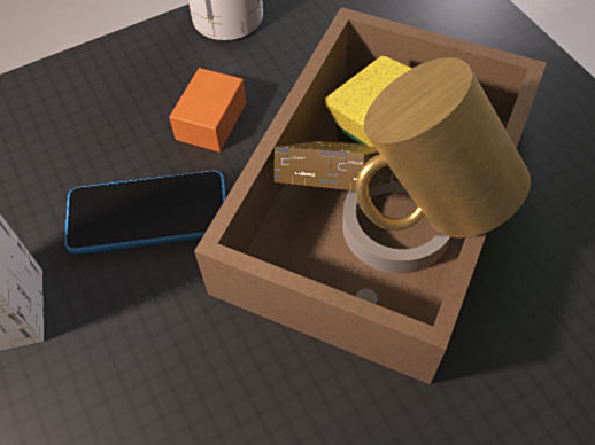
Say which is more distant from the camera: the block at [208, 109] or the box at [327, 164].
the block
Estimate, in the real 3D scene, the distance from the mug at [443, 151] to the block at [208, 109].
0.269 m
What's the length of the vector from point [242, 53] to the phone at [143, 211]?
0.227 m
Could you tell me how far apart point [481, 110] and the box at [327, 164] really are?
0.129 m
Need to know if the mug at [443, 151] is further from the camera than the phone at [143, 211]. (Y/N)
N
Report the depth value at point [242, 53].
0.727 m
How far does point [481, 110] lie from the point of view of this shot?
0.456 m
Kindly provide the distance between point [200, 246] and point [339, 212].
0.153 m
